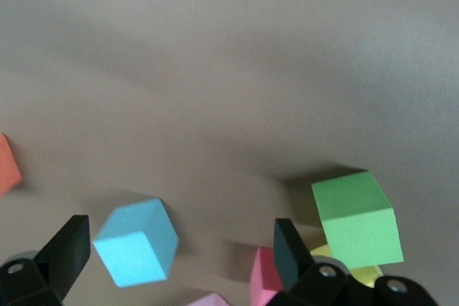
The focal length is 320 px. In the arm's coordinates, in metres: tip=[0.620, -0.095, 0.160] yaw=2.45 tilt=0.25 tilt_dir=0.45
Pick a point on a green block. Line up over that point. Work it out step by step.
Green block: pixel (356, 218)
Going straight down, the gripper lands at: (208, 124)
Offset right in the picture ≈ 0.133 m
Offset up in the picture ≈ -0.063 m
Picture right, in the arm's axes = (cos(yaw), sin(yaw)) = (cos(2.45), sin(2.45)) = (-0.770, 0.638)
Picture up, in the arm's axes = (-sin(yaw), cos(yaw)) = (-0.638, -0.770)
Move = offset right · picture right + offset up · picture up = 0.133 · (-0.770, 0.638) + (-0.063) · (-0.638, -0.770) = (-0.062, 0.133) m
Target = tip + move = (0.620, -0.095) + (-0.062, 0.133) = (0.558, 0.038) m
Distance to move = √((-0.062)² + 0.133²) = 0.147 m
Lined up before the move (within 0.02 m)? 0.147 ≥ 0.02, so no
